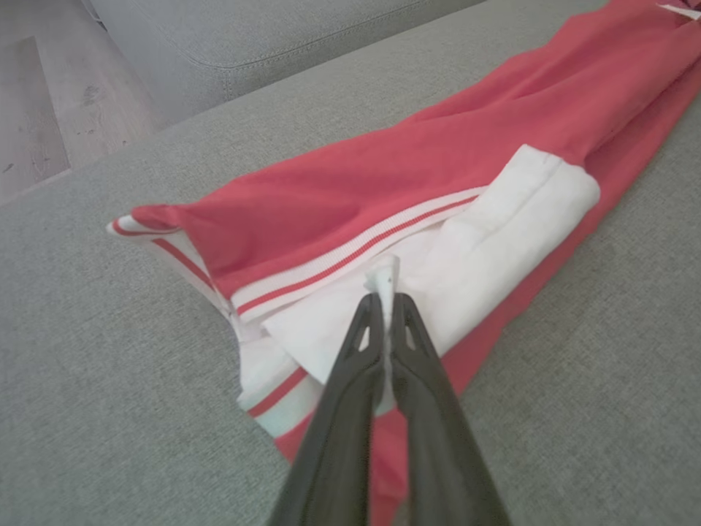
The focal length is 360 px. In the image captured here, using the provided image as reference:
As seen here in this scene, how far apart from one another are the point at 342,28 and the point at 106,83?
44.13 inches

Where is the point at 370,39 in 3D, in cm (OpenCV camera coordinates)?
(2.7, -29.5, 47.8)

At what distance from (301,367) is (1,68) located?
6.628 ft

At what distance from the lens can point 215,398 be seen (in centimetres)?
14.5

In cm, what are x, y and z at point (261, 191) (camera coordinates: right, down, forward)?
(-3.9, -3.2, 16.4)

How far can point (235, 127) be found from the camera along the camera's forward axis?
0.901ft

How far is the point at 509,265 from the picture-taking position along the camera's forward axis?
0.124 metres

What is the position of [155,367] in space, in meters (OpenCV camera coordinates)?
(-0.083, 0.045, 0.158)

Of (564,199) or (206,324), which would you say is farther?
(206,324)

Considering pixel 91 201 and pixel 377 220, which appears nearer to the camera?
pixel 377 220

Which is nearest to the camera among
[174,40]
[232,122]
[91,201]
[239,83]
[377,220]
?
[377,220]

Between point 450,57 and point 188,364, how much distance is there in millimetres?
291

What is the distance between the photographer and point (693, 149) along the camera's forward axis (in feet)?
0.620

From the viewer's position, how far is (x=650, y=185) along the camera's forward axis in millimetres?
177

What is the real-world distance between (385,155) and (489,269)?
85mm

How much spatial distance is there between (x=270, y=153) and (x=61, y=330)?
0.148 m

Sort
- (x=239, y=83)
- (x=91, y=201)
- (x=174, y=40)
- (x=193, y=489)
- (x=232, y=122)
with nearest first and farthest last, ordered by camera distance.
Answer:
(x=193, y=489) < (x=91, y=201) < (x=232, y=122) < (x=239, y=83) < (x=174, y=40)

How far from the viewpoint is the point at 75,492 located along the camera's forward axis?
0.134 m

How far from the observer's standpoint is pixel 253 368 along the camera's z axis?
0.132 m

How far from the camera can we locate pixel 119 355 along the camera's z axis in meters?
0.165

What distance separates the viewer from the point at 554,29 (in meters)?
0.294

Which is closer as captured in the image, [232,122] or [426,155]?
[426,155]

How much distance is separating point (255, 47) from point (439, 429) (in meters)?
0.492
